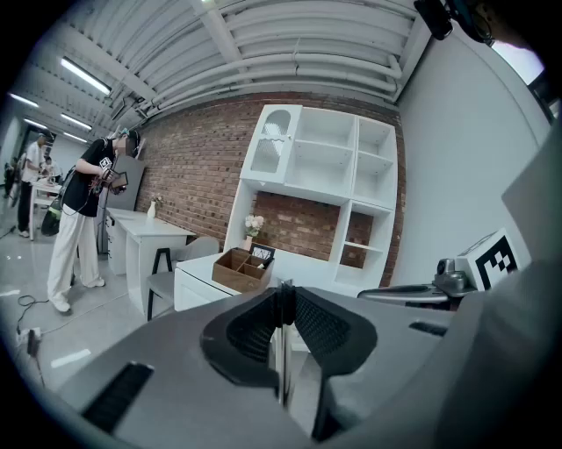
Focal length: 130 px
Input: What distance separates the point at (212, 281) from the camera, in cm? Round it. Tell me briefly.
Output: Looking through the camera, the point at (212, 281) is about 45 cm away.
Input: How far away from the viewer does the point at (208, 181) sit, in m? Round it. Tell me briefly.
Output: In this image, the depth of the point at (208, 181) is roughly 1.25 m.
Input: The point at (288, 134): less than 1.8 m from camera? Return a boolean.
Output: true
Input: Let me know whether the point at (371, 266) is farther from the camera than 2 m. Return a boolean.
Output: false
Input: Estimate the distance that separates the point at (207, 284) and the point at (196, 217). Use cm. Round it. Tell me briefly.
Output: The distance of the point at (207, 284) from the point at (196, 217) is about 106 cm.
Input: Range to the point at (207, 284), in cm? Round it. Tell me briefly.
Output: The point at (207, 284) sits 44 cm from the camera.
